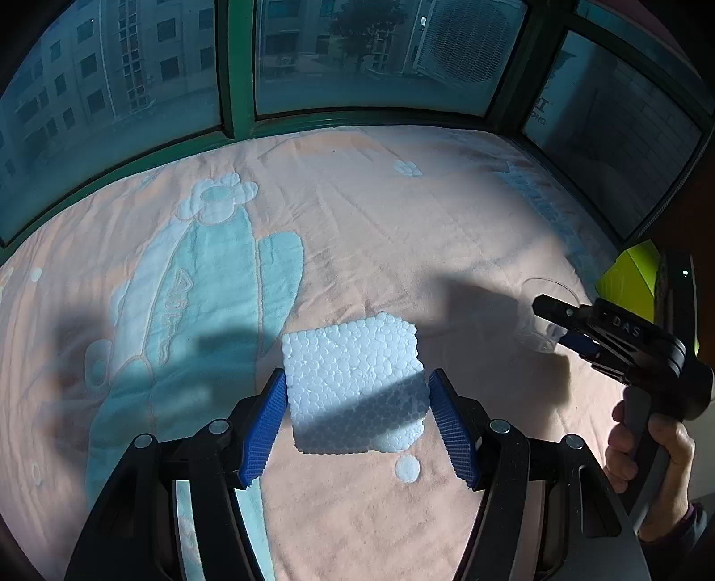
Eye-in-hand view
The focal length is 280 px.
Input: distance camera the point at (x=251, y=254)
A) 14.4 cm
B) 24.2 cm
C) 8.5 cm
Output: B
Input: Can you tell how far the point at (x=491, y=338) is from the camera?
A) 23.0 cm
B) 35.9 cm
Output: A
Input: Which of the point at (x=380, y=157) and the point at (x=243, y=441) is at the front, depth-wise?
A) the point at (x=380, y=157)
B) the point at (x=243, y=441)
Output: B
Input: i need the depth for the point at (x=392, y=113)
A) 44.0 cm
B) 28.4 cm
Output: A
Input: Estimate how far from the lens the point at (x=127, y=328) is.
A) 37.7 cm
B) 18.6 cm
Output: B
Input: For this image, determine the depth of the point at (x=437, y=486).
A) 9.2 cm
B) 16.2 cm
Output: B
